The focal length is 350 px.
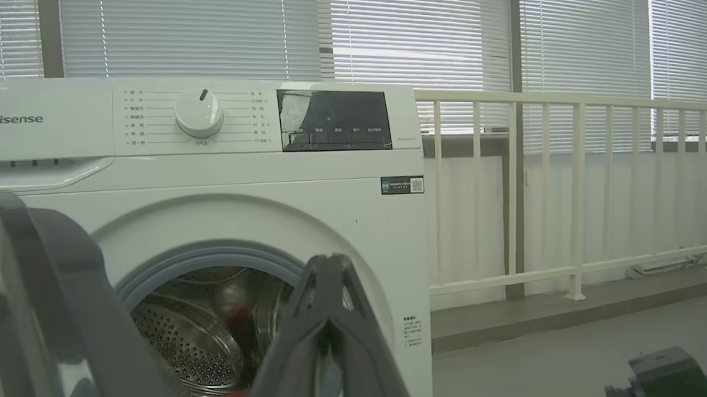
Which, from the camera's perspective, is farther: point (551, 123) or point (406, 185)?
point (551, 123)

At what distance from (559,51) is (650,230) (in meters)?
1.073

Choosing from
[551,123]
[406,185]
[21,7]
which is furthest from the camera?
[551,123]

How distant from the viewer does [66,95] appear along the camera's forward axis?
378mm

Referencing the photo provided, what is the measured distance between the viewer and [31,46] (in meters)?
1.227

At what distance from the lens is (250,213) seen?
1.445 feet

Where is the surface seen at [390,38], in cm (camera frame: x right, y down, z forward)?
(16.7, -72.1, 164.4)

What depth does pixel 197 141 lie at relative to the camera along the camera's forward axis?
1.360ft

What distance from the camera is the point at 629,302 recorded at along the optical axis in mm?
1604

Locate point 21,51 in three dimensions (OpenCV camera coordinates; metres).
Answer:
(-1.211, -0.544, 1.218)

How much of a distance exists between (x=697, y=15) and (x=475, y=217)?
197.4cm

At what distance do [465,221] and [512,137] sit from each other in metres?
0.441

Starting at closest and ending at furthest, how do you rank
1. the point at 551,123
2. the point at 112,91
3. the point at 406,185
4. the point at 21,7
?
the point at 112,91 → the point at 406,185 → the point at 21,7 → the point at 551,123

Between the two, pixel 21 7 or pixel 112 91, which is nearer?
pixel 112 91

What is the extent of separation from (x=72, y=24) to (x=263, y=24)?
71.2cm

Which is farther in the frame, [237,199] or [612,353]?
[612,353]

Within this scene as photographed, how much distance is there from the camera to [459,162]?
1.679 metres

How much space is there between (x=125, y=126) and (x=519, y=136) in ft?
5.435

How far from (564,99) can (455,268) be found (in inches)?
36.43

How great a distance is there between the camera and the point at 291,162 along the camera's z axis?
445 millimetres

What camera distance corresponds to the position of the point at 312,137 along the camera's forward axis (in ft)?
1.498

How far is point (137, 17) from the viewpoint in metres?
1.342

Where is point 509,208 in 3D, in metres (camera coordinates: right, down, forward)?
(0.759, 0.053, 1.709)
